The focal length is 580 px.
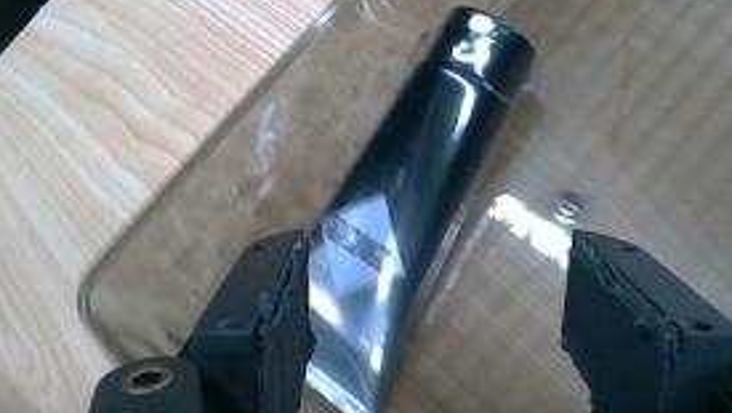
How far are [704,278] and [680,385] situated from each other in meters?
0.140

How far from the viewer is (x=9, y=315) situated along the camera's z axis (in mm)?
282

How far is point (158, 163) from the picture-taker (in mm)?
281

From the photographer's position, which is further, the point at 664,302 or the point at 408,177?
the point at 408,177

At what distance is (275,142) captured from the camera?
0.852ft

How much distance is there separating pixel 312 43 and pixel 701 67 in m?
0.161

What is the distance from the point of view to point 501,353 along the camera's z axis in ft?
0.654

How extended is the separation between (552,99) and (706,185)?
0.206ft

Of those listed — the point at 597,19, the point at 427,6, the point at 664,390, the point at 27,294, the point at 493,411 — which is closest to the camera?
the point at 664,390

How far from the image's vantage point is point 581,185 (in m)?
0.208

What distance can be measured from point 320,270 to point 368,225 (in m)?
0.024

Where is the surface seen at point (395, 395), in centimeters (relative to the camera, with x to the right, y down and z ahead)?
(1.1, 6.9, 20.7)

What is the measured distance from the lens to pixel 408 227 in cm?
20.1

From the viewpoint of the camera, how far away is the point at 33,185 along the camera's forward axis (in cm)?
30.4

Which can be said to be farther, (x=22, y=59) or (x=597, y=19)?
(x=22, y=59)

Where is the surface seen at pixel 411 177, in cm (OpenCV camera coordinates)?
(1.6, -1.0, 20.3)

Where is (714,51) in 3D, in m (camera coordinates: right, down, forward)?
(0.126, -0.056, 0.207)

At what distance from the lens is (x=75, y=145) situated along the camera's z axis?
0.993ft

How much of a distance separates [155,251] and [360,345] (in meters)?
0.075

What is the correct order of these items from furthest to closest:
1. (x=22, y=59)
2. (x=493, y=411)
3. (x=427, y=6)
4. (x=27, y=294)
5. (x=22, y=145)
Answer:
(x=22, y=59)
(x=22, y=145)
(x=27, y=294)
(x=427, y=6)
(x=493, y=411)

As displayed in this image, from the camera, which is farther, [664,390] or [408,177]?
[408,177]

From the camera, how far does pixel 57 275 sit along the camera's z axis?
0.279 meters

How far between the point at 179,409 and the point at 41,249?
0.267 metres
